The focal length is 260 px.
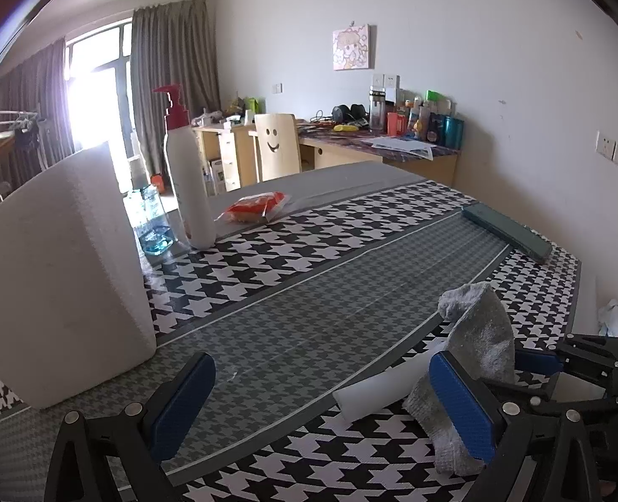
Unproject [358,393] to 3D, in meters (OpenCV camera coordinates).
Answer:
(0.029, 0.084, 0.135)

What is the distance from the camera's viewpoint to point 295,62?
5.254 feet

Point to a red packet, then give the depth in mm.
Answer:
(256, 208), 334 mm

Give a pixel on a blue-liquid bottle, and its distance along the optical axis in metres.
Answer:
[151,225], 0.279 metres

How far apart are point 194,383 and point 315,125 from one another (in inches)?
53.56

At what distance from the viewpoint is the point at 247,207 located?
1.110 feet

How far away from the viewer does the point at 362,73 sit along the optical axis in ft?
3.97

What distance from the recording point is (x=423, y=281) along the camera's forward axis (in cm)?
23.6

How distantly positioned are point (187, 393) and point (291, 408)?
8.6 centimetres

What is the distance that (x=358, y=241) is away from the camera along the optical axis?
0.971 feet

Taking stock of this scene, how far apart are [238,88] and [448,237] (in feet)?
9.88

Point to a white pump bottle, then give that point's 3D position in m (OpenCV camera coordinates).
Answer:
(189, 170), at (-0.126, -0.087, 0.246)

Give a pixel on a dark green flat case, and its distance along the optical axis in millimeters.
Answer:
(505,229), 305 millimeters

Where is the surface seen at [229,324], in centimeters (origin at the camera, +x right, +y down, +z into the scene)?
(-6.5, 5.9, 19.9)

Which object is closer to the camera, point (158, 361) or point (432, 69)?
point (158, 361)

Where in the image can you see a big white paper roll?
(63, 280)

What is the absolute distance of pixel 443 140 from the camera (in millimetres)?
958

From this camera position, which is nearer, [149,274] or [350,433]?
[350,433]

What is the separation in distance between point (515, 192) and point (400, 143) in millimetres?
541

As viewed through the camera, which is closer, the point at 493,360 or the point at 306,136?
the point at 493,360

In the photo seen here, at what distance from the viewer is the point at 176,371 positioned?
0.16 metres

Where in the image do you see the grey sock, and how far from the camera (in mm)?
[484, 334], 146 mm

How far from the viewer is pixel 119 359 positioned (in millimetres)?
145
